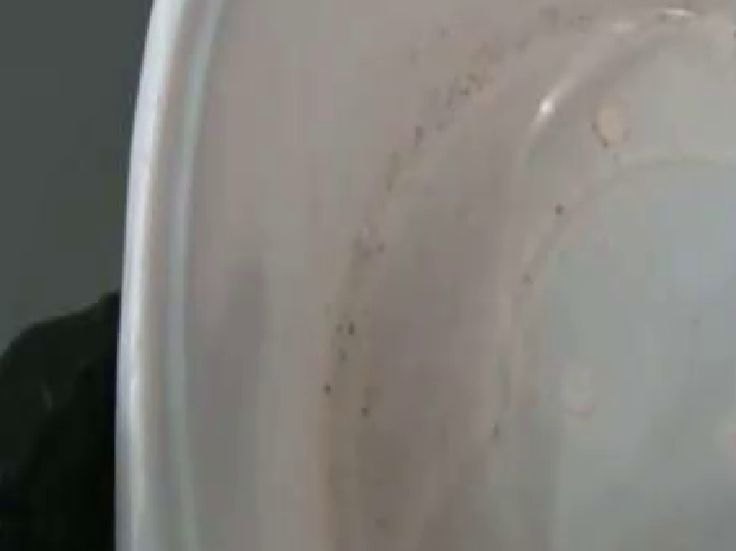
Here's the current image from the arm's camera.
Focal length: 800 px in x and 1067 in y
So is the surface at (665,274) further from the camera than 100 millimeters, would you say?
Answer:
yes
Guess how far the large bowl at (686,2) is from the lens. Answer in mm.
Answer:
197 millimeters
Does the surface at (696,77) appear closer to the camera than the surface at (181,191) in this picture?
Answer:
no
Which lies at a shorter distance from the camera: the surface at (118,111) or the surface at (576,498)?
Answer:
the surface at (576,498)
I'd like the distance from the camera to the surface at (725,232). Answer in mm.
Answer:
191 millimeters
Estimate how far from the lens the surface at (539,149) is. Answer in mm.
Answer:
194 millimeters
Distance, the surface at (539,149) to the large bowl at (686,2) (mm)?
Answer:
50 millimeters
